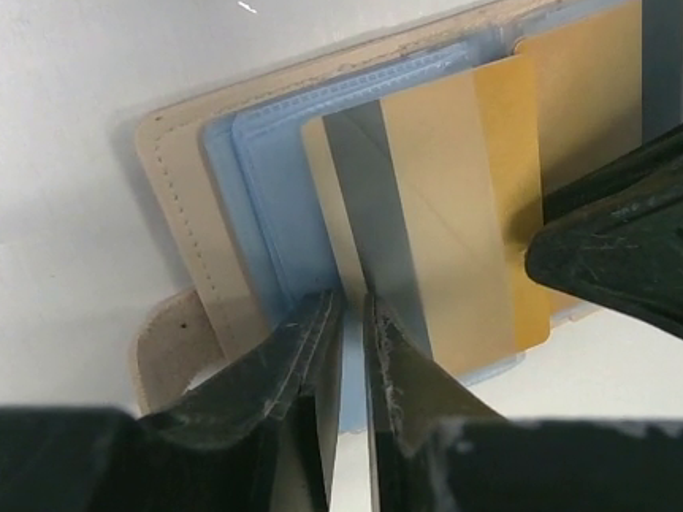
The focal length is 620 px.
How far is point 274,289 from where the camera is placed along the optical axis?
14.5 cm

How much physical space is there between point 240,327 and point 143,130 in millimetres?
51

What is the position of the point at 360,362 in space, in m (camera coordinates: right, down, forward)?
(0.005, 0.028, 0.163)

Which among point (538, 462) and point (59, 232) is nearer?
point (538, 462)

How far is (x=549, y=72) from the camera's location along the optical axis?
0.146 metres

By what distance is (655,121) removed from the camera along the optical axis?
16.5 centimetres

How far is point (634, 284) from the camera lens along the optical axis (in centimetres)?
13.6

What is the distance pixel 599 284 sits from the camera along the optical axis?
140 mm

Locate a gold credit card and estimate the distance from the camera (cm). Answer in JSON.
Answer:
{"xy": [441, 210], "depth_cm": 14.5}

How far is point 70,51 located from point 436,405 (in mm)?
90

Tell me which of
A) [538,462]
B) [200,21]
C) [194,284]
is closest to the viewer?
[538,462]

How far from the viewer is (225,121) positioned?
0.126 m

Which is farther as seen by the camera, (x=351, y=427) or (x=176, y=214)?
(x=351, y=427)

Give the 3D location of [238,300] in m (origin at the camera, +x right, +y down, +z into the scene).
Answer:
(-0.024, 0.010, 0.145)

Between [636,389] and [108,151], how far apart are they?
0.201 m

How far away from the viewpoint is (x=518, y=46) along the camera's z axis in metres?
0.140

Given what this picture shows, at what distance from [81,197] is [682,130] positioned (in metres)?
0.133

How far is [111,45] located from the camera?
0.379ft
